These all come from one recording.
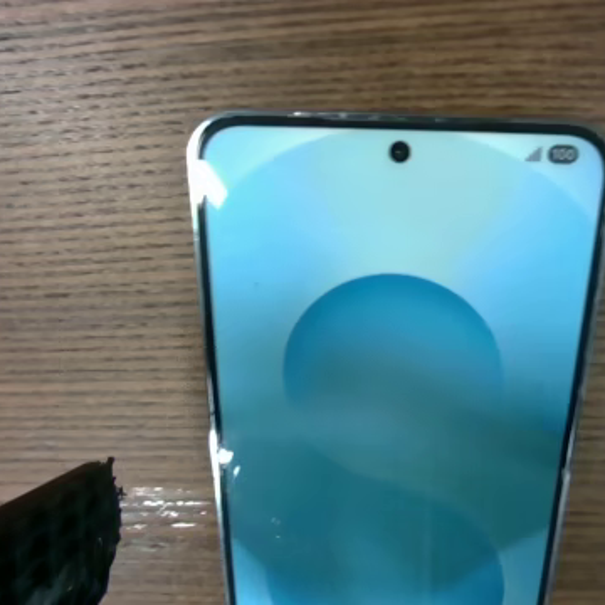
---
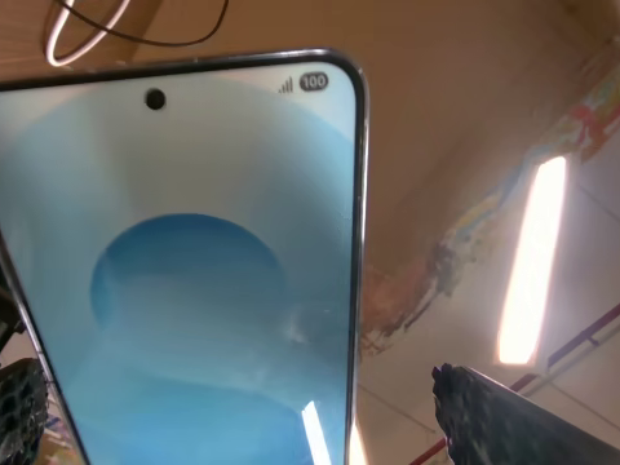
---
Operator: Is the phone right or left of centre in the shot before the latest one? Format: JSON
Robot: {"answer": "right"}
